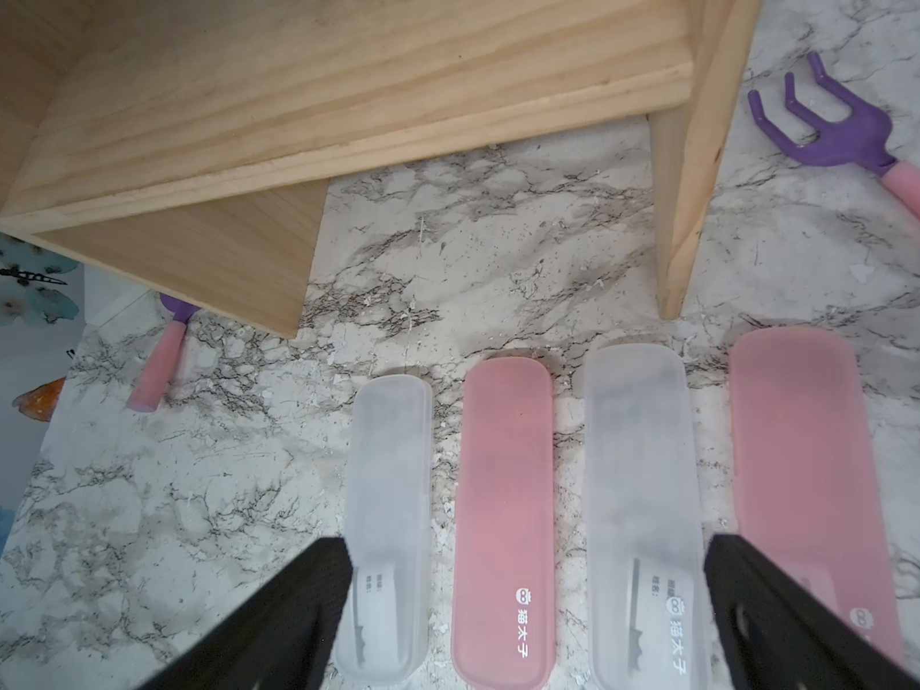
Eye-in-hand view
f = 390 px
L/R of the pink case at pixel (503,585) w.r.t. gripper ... left
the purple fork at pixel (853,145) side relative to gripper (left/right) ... right
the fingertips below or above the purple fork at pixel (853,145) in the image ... below
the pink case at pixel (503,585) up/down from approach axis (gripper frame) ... 189 millimeters down
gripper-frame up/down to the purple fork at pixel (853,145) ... 82 millimeters up
